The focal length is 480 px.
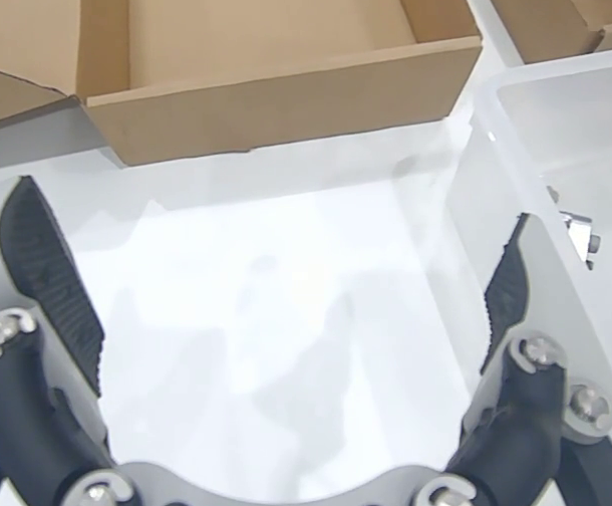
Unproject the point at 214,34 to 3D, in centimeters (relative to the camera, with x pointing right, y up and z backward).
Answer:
(-6.3, 15.2, -31.6)

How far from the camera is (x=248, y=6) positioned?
0.326 m

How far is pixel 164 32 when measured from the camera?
1.032 ft

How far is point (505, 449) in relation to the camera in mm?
77

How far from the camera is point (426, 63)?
25.0 centimetres

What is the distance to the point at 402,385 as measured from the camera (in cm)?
25.5

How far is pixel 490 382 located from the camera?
0.092 meters

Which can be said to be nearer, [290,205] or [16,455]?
[16,455]

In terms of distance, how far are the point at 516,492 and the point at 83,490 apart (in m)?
0.059

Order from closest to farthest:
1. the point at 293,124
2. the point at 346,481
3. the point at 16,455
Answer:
the point at 16,455
the point at 346,481
the point at 293,124

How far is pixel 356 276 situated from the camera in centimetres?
27.1

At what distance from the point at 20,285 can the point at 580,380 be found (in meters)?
0.102

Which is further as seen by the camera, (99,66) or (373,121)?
(373,121)

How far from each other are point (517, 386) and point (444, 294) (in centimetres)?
18.8

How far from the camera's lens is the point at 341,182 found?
11.35 inches

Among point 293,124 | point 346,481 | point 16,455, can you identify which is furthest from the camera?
point 293,124

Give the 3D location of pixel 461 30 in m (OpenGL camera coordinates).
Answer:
(0.087, 0.124, -0.266)

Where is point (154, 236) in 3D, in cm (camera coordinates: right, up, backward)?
(-8.7, 0.9, -27.1)

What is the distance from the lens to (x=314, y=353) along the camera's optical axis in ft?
0.842

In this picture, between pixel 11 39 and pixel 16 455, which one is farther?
pixel 11 39

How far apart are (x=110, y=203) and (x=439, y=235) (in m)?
0.192

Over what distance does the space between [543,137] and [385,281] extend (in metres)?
0.117

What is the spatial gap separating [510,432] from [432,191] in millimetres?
225
